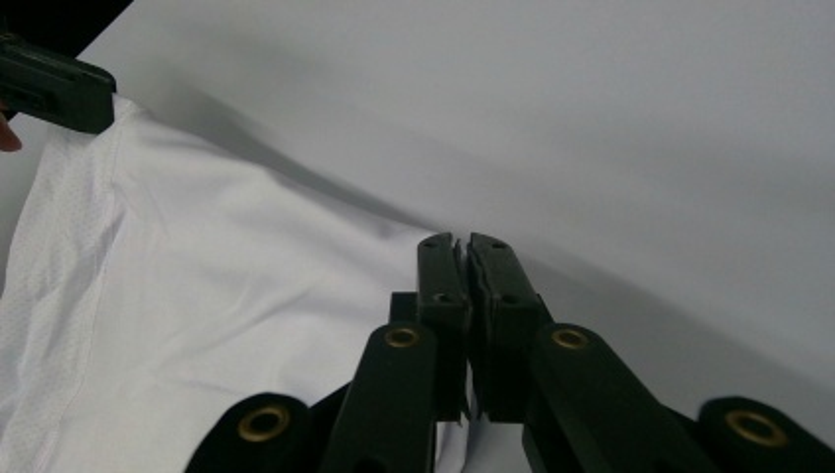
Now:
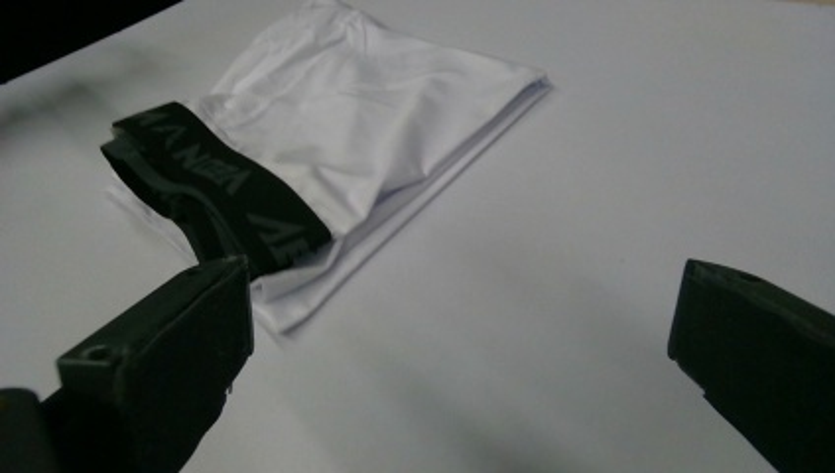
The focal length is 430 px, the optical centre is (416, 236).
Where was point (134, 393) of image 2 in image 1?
on the gripper
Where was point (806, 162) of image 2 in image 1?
out of view
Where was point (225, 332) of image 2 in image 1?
on the gripper
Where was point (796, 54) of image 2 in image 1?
out of view
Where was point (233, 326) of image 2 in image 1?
on the gripper
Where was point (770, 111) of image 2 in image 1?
out of view
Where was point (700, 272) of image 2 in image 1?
on the gripper
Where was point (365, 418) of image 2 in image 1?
out of view
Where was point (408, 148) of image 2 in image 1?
hidden
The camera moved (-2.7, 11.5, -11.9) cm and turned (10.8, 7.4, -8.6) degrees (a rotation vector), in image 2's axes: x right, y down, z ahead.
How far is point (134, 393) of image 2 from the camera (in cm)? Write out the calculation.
In image 1: it moves with the camera, so can't triangulate
Depth by eye ~ 5.5 cm
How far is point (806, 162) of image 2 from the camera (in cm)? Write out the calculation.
In image 1: out of view, so can't triangulate
Depth by eye ~ 18.5 cm
